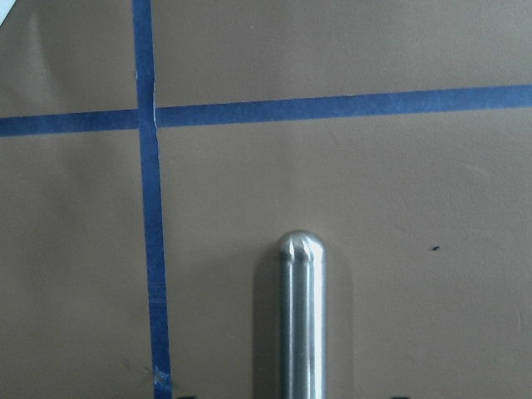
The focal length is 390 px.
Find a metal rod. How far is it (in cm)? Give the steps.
Location: (302, 251)
Edges: (280, 314), (325, 314)
Apparent size = 325 − 280 = 45 px
Actual size ≈ 2.2 cm
Depth = focal length × actual size ÷ apparent size = 390 × 2.2 ÷ 45 = 19.1 cm
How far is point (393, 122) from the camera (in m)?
0.177
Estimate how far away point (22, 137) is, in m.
0.202
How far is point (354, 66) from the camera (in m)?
0.177
